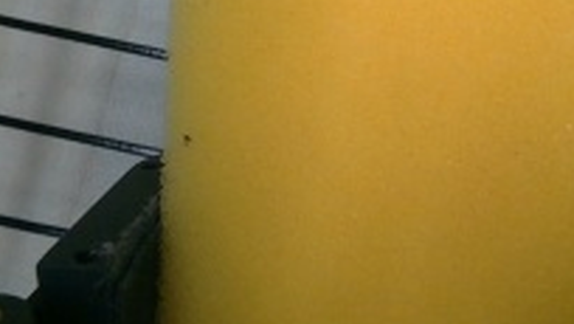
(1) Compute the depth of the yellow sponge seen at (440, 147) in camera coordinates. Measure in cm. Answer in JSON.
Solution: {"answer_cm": 6.6}
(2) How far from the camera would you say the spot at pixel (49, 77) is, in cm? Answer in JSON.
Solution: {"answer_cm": 15.0}
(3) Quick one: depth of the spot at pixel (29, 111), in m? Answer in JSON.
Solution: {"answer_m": 0.150}
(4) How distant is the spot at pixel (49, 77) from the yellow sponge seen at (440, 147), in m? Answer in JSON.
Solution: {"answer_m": 0.112}
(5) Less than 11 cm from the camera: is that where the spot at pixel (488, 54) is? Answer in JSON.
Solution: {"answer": true}
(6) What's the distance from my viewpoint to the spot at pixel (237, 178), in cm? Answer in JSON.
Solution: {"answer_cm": 7.1}
